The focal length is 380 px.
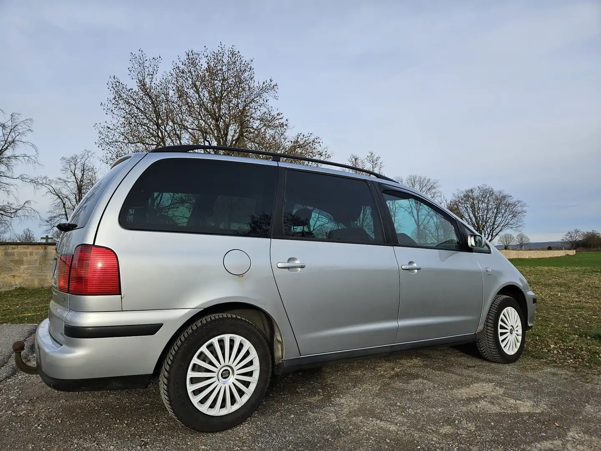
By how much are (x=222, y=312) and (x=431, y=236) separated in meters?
2.19

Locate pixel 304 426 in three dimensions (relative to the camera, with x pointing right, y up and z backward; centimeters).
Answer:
(2, -132, -251)

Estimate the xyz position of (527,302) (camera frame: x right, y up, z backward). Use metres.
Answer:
(2.50, -0.85, -4.22)

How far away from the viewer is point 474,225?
201 ft

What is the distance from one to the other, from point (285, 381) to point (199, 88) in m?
18.1

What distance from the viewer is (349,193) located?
3361mm

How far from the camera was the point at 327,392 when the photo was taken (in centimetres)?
310

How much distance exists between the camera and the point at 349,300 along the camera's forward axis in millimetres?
2938

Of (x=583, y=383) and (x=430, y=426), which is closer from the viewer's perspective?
(x=430, y=426)

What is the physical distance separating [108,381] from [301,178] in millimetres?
1929

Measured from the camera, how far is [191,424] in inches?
92.0

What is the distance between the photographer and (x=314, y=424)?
254cm

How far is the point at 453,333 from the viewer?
363cm

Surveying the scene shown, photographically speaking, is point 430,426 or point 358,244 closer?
point 430,426

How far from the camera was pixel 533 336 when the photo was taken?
16.9 ft

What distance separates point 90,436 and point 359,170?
2888 millimetres

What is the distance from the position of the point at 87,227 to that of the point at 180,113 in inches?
715

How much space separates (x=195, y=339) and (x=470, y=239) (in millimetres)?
2822

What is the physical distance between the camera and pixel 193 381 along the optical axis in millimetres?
2352

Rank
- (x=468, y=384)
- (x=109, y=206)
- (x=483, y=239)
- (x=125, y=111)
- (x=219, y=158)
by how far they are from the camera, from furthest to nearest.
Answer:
(x=125, y=111) → (x=483, y=239) → (x=468, y=384) → (x=219, y=158) → (x=109, y=206)

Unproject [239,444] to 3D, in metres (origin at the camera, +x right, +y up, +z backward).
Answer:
(-0.36, -1.31, -2.29)

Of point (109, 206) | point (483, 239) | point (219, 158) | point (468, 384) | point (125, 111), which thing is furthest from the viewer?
point (125, 111)

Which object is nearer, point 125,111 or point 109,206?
point 109,206
